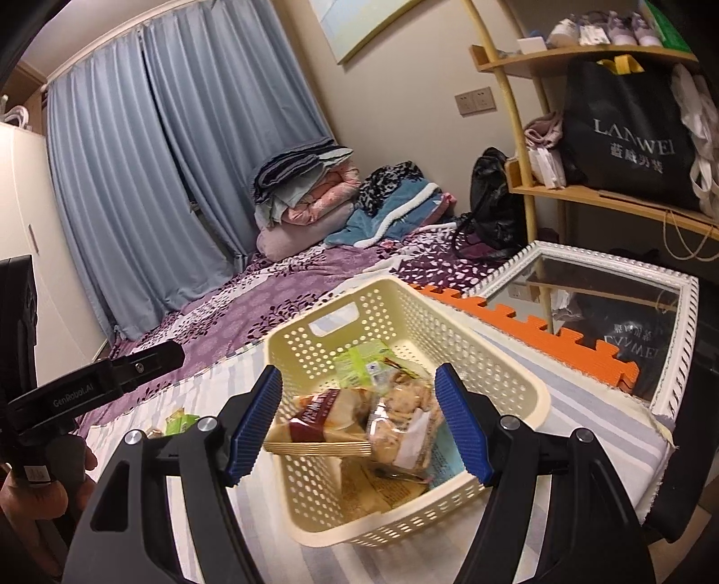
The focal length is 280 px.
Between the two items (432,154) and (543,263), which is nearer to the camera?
(543,263)

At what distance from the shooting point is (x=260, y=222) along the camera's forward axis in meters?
1.484

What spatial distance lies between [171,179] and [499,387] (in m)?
1.677

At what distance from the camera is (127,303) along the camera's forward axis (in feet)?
3.967

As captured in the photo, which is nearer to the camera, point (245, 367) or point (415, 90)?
point (245, 367)

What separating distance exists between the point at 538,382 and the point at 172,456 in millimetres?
202

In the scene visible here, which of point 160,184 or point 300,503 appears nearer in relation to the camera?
point 300,503

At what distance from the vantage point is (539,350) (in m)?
0.289

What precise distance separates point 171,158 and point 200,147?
19.7 centimetres

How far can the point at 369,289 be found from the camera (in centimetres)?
37.9

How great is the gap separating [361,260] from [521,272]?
66.8cm

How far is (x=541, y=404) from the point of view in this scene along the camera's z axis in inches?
5.42

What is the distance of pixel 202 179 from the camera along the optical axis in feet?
4.182

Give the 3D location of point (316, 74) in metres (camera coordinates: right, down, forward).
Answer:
(-0.291, -1.528, 1.437)

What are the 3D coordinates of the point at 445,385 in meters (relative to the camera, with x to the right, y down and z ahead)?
(0.035, 0.037, 0.106)

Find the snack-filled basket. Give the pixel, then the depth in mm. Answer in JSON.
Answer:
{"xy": [494, 387], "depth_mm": 207}

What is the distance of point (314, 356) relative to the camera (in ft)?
1.257

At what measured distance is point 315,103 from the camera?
1.470m
